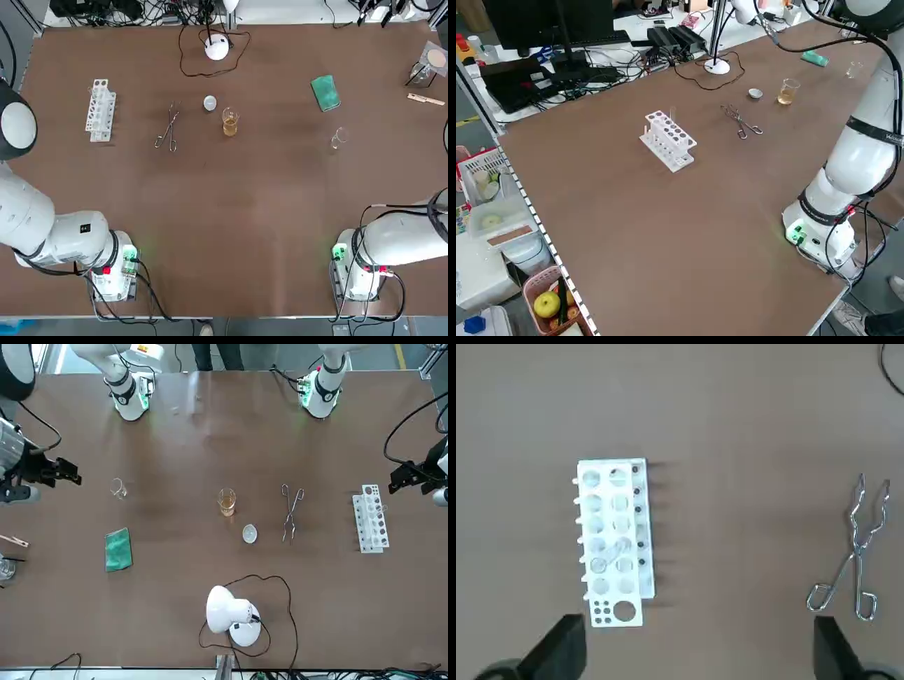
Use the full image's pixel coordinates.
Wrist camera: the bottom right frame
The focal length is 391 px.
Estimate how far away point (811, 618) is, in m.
0.626
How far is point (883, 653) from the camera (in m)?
0.635
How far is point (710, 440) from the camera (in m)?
0.581
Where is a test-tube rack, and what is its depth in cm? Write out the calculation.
Pixel: (613, 542)
Edge pixels: (609, 460), (620, 626)
Size in the image = sqrt((620 - 609)^2 + (626 - 460)^2) = 166 px
True size: about 22.3 cm
Depth = focal length * true size / size in the image = 391 * 22.3 / 166 = 52.5 cm
